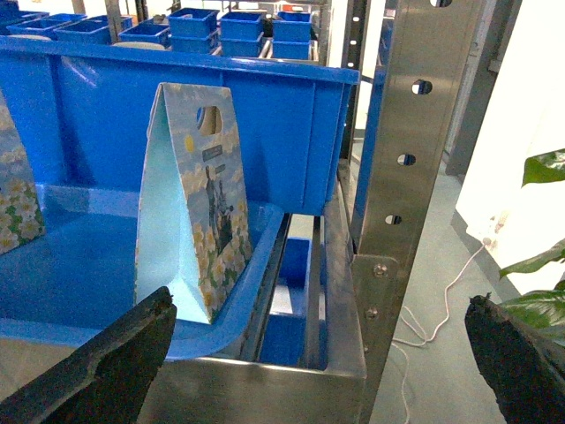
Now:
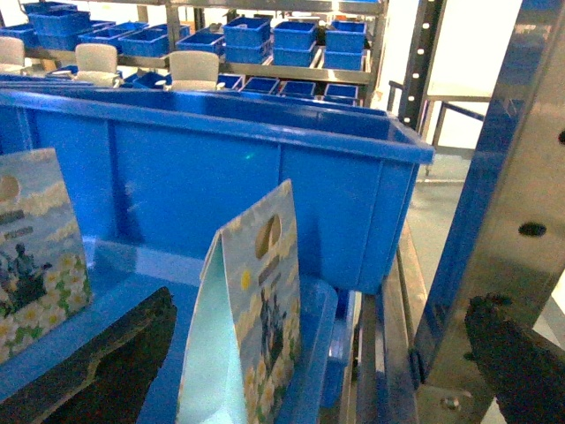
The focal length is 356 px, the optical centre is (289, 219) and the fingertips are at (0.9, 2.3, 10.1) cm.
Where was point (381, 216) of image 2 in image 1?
[319, 138]
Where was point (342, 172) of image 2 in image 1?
[281, 96]
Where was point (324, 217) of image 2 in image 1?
[267, 141]
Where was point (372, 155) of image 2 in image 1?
[306, 78]
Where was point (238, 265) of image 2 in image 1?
[181, 127]
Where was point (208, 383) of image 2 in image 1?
[164, 250]
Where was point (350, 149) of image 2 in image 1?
[287, 73]
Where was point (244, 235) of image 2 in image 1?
[185, 102]
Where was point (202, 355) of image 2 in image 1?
[155, 217]
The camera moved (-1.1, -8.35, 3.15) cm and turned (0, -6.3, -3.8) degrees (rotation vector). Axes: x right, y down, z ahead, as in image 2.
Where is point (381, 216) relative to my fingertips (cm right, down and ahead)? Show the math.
Same point in image 1: (319, 138)
Lens distortion: small
With the camera's turn undone = (319, 138) rotated by (0, 6.3, 3.8) degrees = (364, 140)
Shift in y = 140 − 216 = -76 px
Pixels from centre = 140 − 219 = -79 px
Depth = (focal length × move down − pixels from centre × move ahead) ÷ shift = (356 × (-8.35) − (-79) × 3.15) ÷ (-76) = (-2972.6 − (-248.85)) ÷ (-76) = -2723.75 ÷ (-76) = 35.8 cm
Right of the camera = (x − centre x) × depth ÷ focal length = (381 − 289) × 35.8 ÷ 356 = 9.3 cm
Down from the camera = (y − centre y) × depth ÷ focal length = (216 − 219) × 35.8 ÷ 356 = -0.3 cm
Offset = (right, down, depth) − fingertips = (9.3, -0.3, 35.8) − (0.9, 2.3, 10.1) = (8.4, -2.6, 25.7) cm
Is that point where the fingertips would close? no
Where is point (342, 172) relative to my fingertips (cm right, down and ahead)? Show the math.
Same point in image 1: (281, 96)
Lens distortion: small
With the camera's turn undone = (281, 96) rotated by (0, 6.3, 3.8) degrees = (328, 96)
Shift in y = 96 − 172 = -76 px
Pixels from centre = 96 − 219 = -123 px
Depth = (focal length × move down − pixels from centre × move ahead) ÷ shift = (356 × (-8.35) − (-123) × 3.15) ÷ (-76) = (-2972.6 − (-387.45)) ÷ (-76) = -2585.15 ÷ (-76) = 34.0 cm
Right of the camera = (x − centre x) × depth ÷ focal length = (342 − 289) × 34.0 ÷ 356 = 5.1 cm
Down from the camera = (y − centre y) × depth ÷ focal length = (172 − 219) × 34.0 ÷ 356 = -4.5 cm
Offset = (right, down, depth) − fingertips = (5.1, -4.5, 34.0) − (0.9, 2.3, 10.1) = (4.2, -6.8, 23.9) cm
Is that point where the fingertips would close? no
